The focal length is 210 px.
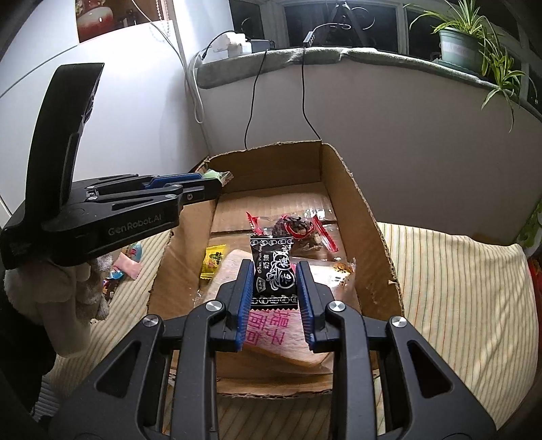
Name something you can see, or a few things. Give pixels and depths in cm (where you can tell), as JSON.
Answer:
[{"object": "box", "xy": [359, 193], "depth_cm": 17.3}, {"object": "yellow striped cloth", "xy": [457, 288]}, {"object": "black candy packet", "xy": [273, 272], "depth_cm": 11.3}, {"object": "pink bag", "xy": [271, 332], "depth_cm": 12.1}]

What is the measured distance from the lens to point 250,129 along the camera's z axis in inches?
21.66

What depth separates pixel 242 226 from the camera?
0.247 metres

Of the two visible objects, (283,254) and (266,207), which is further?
(266,207)

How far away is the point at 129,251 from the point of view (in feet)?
0.750

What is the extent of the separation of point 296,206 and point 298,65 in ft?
1.149

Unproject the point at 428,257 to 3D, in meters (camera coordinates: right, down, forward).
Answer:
(0.169, 0.047, 0.176)

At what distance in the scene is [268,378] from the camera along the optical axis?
12.3 centimetres

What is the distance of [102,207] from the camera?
8.1 cm

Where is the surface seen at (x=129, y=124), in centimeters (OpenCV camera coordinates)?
(-36.6, -23.0, 40.4)

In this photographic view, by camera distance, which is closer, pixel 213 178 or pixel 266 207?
pixel 213 178

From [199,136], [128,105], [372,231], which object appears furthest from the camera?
[199,136]

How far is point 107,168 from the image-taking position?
15.13 inches

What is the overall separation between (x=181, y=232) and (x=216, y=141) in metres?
0.520

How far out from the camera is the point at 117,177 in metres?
0.152

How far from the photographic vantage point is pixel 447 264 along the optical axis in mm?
162

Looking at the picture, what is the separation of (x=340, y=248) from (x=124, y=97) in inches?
22.44

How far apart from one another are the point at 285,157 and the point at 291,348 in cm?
22.5
